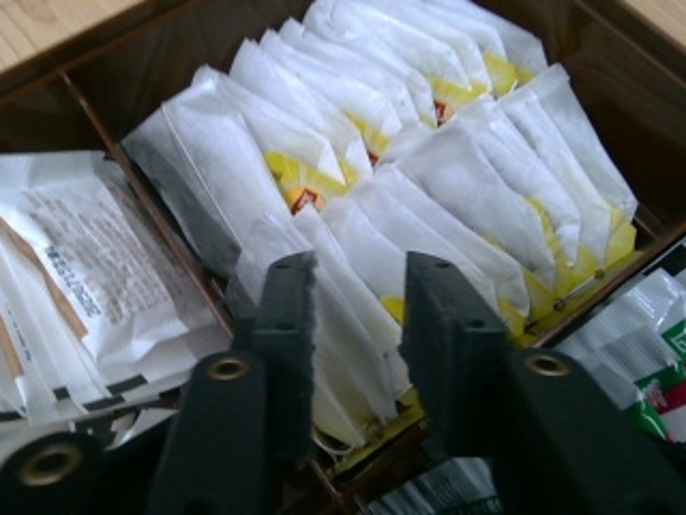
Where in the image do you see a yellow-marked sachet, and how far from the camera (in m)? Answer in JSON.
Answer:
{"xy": [337, 312], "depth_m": 0.123}

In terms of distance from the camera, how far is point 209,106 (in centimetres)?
13.7

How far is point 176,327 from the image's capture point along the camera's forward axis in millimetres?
120

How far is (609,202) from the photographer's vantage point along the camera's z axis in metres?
0.135

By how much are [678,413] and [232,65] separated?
0.147 meters

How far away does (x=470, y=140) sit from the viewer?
0.129 metres

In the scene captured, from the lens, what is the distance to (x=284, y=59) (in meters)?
0.148

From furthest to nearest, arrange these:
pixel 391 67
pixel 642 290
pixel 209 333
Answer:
1. pixel 391 67
2. pixel 209 333
3. pixel 642 290

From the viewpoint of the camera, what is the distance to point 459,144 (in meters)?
0.129

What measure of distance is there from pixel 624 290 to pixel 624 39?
0.227 feet

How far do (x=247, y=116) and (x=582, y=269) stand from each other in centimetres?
10.7

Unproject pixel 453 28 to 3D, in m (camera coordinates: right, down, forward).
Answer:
(0.035, -0.072, 0.149)

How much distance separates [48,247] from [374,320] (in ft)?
0.272

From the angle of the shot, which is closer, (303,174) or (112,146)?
(112,146)

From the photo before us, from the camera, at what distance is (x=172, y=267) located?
129mm

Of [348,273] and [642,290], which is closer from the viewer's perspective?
[642,290]

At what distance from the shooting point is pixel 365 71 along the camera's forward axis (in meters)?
0.147

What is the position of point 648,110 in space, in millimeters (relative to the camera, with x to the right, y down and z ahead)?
(84, -40, 132)
